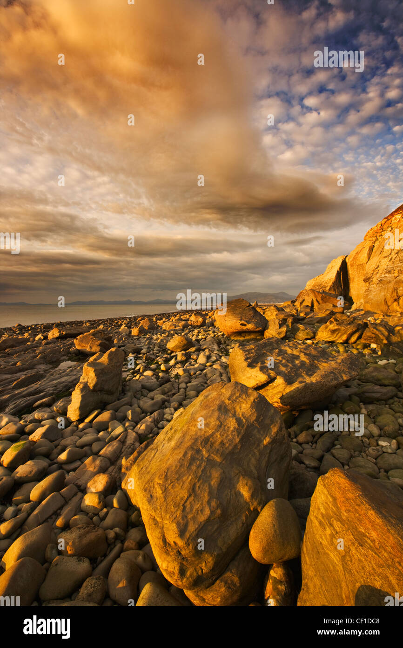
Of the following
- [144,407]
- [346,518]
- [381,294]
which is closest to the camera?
[346,518]

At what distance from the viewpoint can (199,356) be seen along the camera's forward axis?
1184 centimetres

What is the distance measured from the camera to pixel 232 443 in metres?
3.62

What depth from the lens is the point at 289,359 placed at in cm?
701

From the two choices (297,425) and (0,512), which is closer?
(0,512)

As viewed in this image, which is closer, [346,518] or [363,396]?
[346,518]

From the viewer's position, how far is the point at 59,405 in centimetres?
741

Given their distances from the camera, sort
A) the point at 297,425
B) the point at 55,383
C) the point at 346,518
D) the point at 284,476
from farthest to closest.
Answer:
1. the point at 55,383
2. the point at 297,425
3. the point at 284,476
4. the point at 346,518

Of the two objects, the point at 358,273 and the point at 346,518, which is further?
the point at 358,273

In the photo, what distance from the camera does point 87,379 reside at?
7332 millimetres

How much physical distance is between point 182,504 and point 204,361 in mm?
8272

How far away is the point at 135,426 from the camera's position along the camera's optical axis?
649 cm

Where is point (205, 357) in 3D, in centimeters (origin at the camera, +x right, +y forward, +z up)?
(18, 1179, -155)

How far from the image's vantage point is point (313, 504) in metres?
3.02

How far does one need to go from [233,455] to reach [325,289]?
26.7 m

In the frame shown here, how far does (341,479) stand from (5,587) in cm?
410

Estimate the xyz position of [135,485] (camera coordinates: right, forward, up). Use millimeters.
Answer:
(-939, 3604, -2299)

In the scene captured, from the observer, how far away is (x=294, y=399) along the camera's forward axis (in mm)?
6016

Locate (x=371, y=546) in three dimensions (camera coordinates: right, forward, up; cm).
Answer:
(164, 244, -214)

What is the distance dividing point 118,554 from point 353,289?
93.0 feet

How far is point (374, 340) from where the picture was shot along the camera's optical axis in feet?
34.7

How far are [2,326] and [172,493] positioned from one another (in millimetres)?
56419

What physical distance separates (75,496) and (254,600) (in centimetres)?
323
